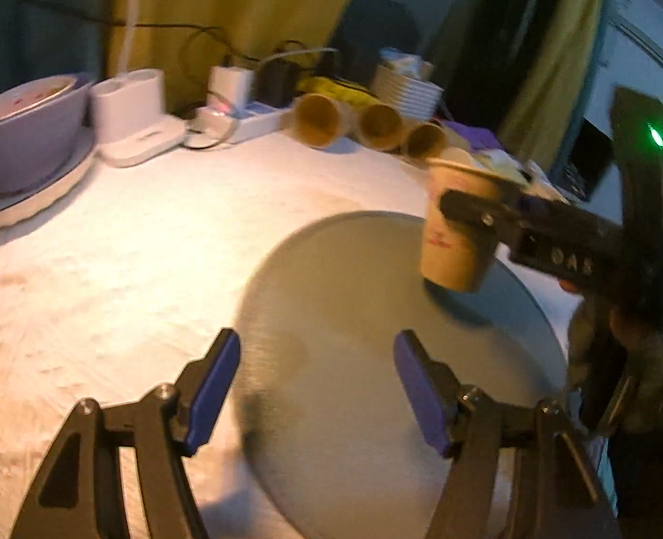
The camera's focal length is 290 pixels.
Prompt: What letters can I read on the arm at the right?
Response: They look like "OAS"

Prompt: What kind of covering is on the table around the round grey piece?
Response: A pale, whitish cloth-like covering

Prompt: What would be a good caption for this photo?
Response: A dark gripper holds a paper cup above a round grey surface on a cluttered table.

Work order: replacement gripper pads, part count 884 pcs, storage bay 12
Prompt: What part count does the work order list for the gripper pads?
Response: 884 pcs

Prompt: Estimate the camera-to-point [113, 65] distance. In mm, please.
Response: 185

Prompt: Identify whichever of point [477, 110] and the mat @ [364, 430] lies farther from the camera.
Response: point [477, 110]

